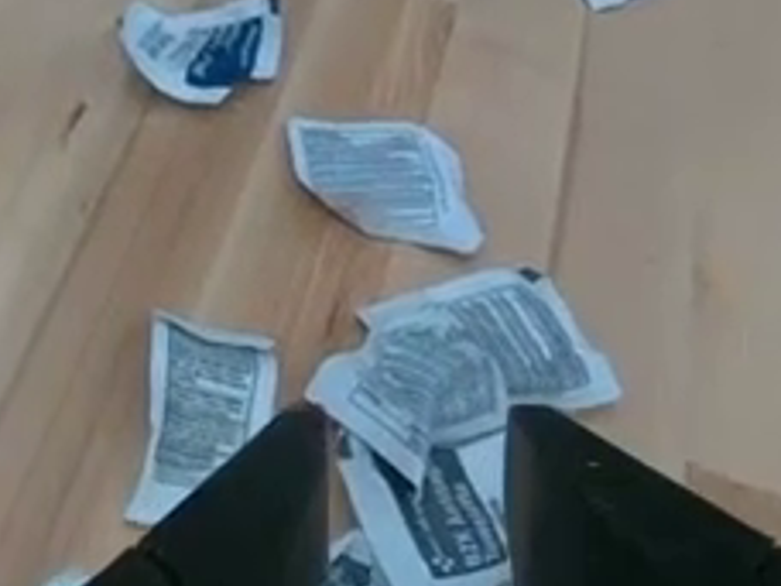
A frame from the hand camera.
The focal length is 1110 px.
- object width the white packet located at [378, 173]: 4.8 cm
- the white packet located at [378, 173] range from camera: 31.1 cm
